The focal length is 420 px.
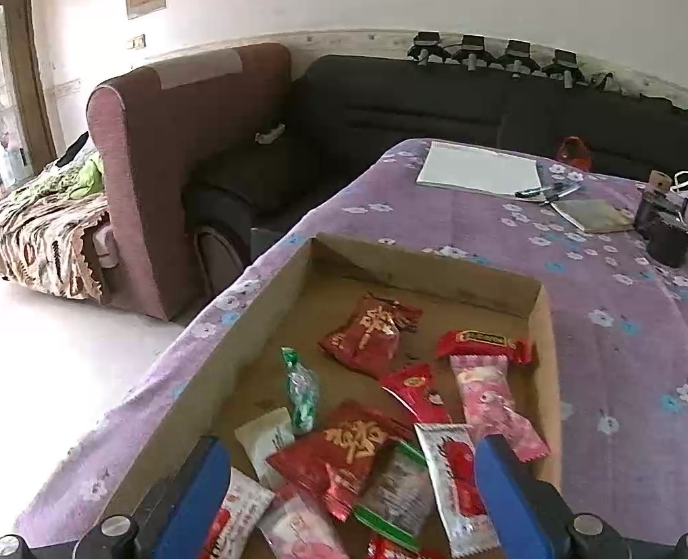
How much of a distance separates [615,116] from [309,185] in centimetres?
119.2

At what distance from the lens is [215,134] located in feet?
4.566

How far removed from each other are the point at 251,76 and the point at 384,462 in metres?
1.621

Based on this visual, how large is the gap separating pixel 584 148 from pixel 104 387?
5.628 feet

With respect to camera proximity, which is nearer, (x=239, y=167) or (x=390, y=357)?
(x=390, y=357)

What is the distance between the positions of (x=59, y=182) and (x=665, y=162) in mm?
2764

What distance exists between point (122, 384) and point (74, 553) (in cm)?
140.1

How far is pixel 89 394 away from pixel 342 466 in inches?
53.38

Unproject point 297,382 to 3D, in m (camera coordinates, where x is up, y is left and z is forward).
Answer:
(-0.063, 0.029, 0.248)

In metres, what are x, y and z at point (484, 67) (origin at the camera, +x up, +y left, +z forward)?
(0.833, -0.528, 1.403)

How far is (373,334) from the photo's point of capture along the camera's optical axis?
284 millimetres

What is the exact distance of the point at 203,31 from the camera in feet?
5.987

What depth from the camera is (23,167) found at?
230.8cm

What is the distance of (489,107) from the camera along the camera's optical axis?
4.532 feet

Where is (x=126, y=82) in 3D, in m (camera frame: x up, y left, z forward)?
(0.596, 0.630, 1.008)

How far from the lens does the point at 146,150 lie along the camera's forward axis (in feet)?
3.761

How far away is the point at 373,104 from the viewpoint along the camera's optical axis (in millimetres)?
1531

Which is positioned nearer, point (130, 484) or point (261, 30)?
point (130, 484)

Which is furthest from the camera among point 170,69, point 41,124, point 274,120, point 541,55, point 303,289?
point 41,124

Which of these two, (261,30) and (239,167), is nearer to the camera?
(239,167)

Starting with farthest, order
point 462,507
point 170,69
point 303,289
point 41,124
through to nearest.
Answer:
point 41,124 → point 170,69 → point 303,289 → point 462,507

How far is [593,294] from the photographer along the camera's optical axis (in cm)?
35.8

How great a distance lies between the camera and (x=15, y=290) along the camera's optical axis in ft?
5.724
